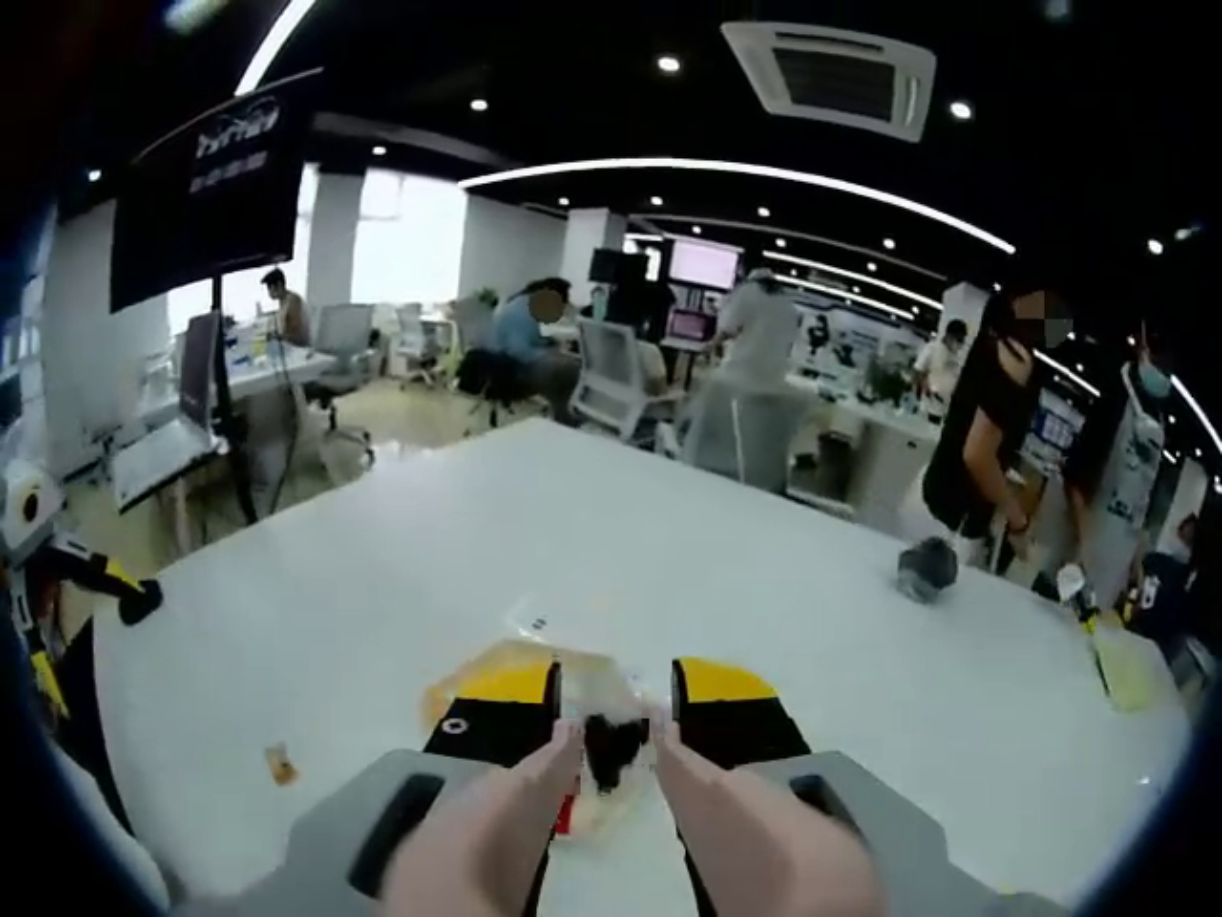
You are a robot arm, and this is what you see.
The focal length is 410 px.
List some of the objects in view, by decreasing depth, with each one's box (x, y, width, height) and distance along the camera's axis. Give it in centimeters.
- gray office chair: [395, 302, 48, 88], 384.3 cm
- white desk: [538, 321, 41, 25], 364.7 cm
- large black monitor: [588, 248, 59, 37], 356.0 cm
- gray office chair: [451, 294, 42, 61], 243.3 cm
- gray office chair: [306, 304, 68, 158], 218.8 cm
- white desk: [787, 373, 154, 160], 212.1 cm
- gray office chair: [571, 319, 109, 122], 195.1 cm
- gray office chair: [678, 376, 130, 119], 144.0 cm

